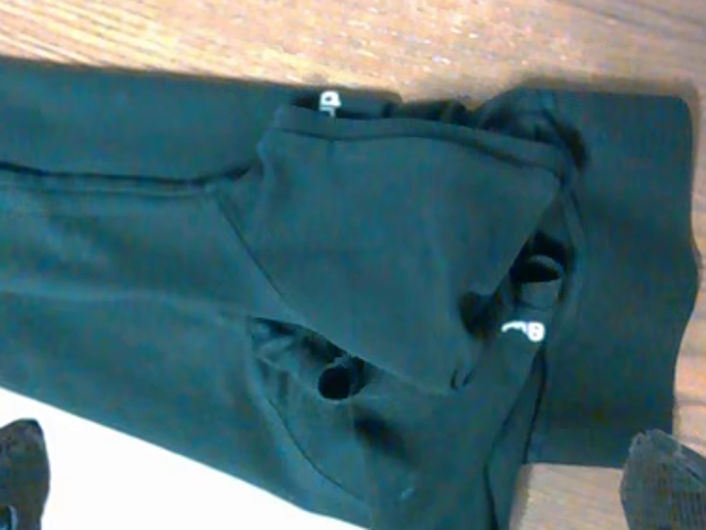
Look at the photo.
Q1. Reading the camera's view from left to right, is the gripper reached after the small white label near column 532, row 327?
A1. no

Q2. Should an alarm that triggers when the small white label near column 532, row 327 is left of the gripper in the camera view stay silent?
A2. yes

